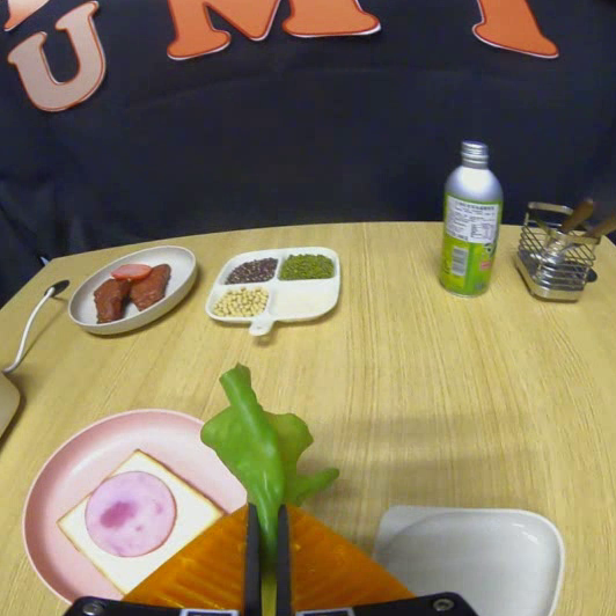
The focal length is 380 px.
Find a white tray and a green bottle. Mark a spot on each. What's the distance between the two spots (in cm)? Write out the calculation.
White tray: at (302, 298), depth ~ 44.3 cm
Green bottle: at (473, 188), depth ~ 30.8 cm
Gap in the image plane ~ 20.1 cm
Depth gap = 44.3 - 30.8 = 13.5 cm
Total distance = sqrt(gap in the image plane**2 + depth gap**2) = sqrt(20.1**2 + 13.5**2) = 24.2 cm
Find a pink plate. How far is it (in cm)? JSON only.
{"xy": [159, 431], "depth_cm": 32.5}
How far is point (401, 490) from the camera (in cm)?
25.9
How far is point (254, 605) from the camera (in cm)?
7.7
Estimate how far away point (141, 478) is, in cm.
26.2
